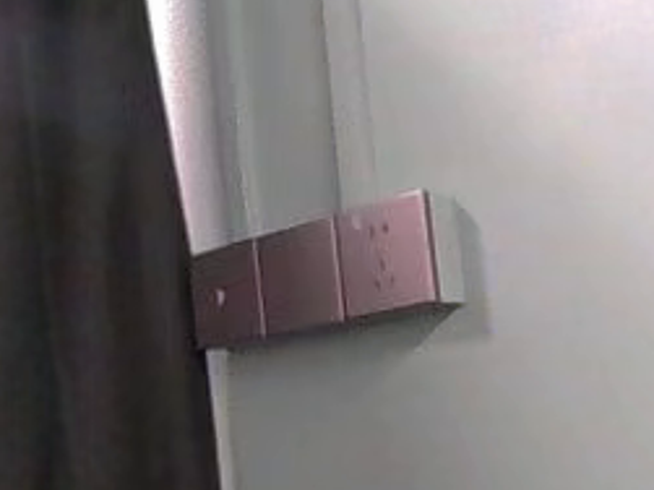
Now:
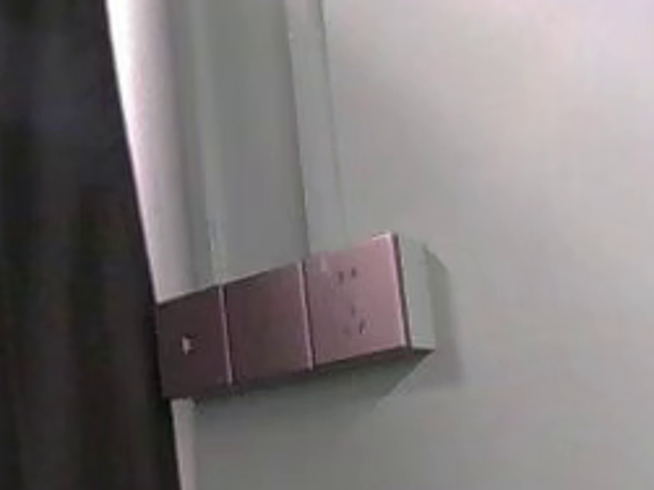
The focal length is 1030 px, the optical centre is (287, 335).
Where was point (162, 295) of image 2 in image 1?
[197, 248]
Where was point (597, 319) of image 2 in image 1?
[624, 277]
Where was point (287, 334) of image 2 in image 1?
[319, 288]
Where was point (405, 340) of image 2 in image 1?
[434, 294]
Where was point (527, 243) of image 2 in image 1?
[556, 201]
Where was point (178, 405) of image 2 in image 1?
[212, 355]
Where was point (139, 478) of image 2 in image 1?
[175, 426]
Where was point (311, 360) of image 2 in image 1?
[342, 313]
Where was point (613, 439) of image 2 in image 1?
[637, 394]
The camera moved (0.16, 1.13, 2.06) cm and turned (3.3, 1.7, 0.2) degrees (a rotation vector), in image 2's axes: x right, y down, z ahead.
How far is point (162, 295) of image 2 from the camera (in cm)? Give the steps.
Same point in image 1: (197, 248)
Lens distortion: small
Corrected for the turn = (197, 248) rotated by (-3.3, -1.7, -0.2) degrees = (166, 308)
Disparity in y = 308 - 295 = 13 px
Pixels from centre = 308 - 335 = -27 px
Depth = (focal length · move down - pixels from centre · move ahead) / disparity = (1030 · 1.13 - (-27) · 2.06) / 13 = (1163.9 - (-55.62)) / 13 = 1219.52 / 13 = 93.8 cm
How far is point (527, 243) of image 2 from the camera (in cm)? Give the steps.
Same point in image 1: (556, 201)
Lens distortion: small
Corrected for the turn = (556, 201) rotated by (-3.3, -1.7, -0.2) degrees = (522, 261)
Disparity in y = 261 - 243 = 18 px
Pixels from centre = 261 - 335 = -74 px
Depth = (focal length · move down - pixels from centre · move ahead) / disparity = (1030 · 1.13 - (-74) · 2.06) / 18 = (1163.9 - (-152.44)) / 18 = 1316.34 / 18 = 73.1 cm
